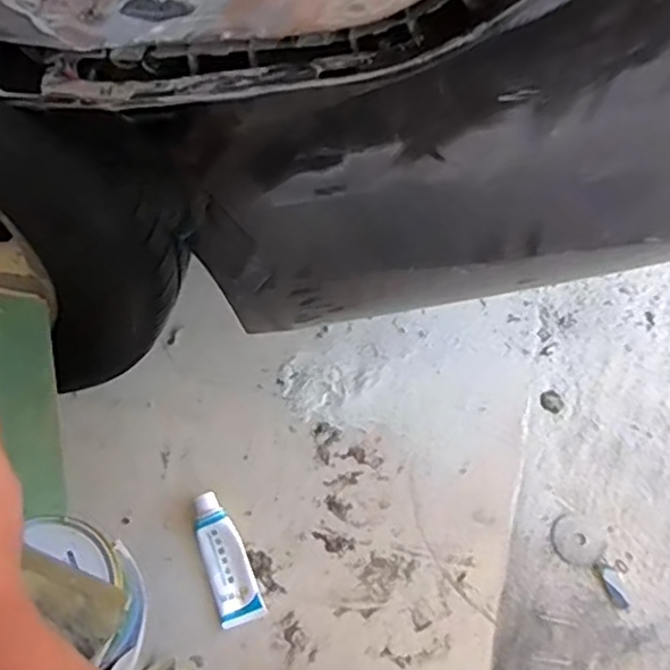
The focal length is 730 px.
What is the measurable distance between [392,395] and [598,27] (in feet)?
2.16

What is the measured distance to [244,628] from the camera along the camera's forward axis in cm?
83.4

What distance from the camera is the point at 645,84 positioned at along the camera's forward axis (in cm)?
44.5

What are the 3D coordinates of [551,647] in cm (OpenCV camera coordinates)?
(25.7, 37.3, 86.3)

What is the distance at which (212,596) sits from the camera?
0.85 m

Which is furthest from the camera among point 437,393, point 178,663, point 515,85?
point 437,393

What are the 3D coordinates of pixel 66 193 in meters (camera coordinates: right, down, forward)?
(-0.209, -0.110, 0.561)

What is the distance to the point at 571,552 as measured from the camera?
925 mm

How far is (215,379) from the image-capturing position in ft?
3.23

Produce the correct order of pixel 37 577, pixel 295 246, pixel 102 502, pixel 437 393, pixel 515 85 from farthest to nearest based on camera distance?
pixel 437 393
pixel 102 502
pixel 37 577
pixel 295 246
pixel 515 85

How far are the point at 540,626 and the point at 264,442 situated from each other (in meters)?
0.41

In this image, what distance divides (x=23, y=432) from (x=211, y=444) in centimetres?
25.5

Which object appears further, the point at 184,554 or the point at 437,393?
the point at 437,393

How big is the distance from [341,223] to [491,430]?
57.5cm

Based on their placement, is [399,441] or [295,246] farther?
[399,441]

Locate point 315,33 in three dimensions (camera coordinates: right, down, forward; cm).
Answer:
(-1.1, -16.9, 41.2)

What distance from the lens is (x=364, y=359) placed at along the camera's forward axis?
103.0cm

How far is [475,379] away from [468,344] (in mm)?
56

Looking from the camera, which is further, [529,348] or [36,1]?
[529,348]

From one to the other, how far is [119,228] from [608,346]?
766mm

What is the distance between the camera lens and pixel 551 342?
42.54 inches

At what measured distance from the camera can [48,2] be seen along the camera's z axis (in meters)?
0.37

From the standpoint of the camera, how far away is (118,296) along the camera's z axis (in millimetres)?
680
